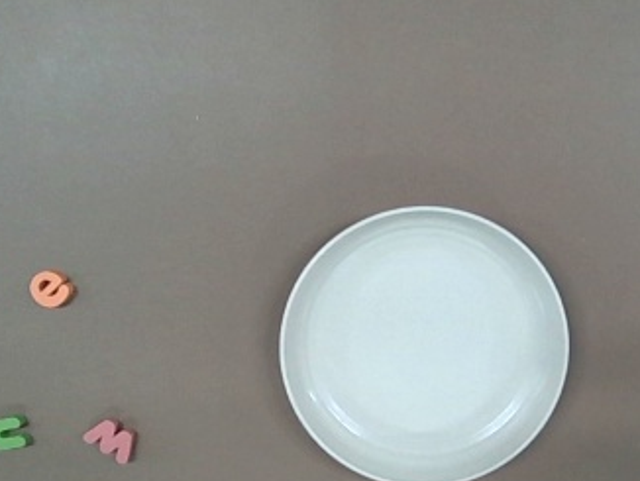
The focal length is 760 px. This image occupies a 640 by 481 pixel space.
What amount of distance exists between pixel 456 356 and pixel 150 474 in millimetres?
245

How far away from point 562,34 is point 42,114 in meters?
0.357

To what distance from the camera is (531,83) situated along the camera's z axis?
1.685 feet

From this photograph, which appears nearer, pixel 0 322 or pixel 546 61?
pixel 546 61

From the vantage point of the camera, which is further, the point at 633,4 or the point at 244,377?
the point at 244,377

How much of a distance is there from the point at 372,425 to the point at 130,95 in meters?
0.283

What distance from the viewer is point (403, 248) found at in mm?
527

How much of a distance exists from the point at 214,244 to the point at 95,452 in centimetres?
18.2

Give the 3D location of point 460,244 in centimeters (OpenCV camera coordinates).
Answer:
(9.7, 0.3, 52.1)

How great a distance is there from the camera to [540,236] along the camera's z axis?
52.2 cm

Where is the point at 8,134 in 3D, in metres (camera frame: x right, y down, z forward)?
(-0.210, -0.071, 0.558)

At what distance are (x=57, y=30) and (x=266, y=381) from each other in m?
0.277

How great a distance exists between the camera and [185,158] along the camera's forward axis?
1.789 feet

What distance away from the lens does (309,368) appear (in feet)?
1.765

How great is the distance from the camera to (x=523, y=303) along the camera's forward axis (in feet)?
1.704

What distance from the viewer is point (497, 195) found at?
523mm

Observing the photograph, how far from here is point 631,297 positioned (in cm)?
51.8

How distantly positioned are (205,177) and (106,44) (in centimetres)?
10.8

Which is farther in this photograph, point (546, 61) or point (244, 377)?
point (244, 377)

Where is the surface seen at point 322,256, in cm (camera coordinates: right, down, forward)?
(0.3, 1.1, 51.4)

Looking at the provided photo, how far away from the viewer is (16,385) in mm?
576
